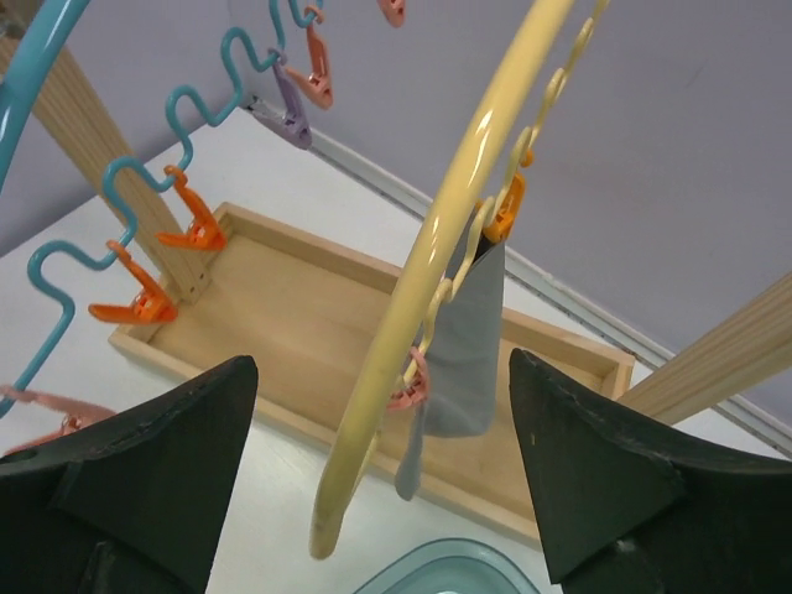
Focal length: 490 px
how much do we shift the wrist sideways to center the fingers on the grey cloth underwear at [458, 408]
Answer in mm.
51 mm right.
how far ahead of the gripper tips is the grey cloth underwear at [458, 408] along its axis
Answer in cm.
About 9.2 cm.
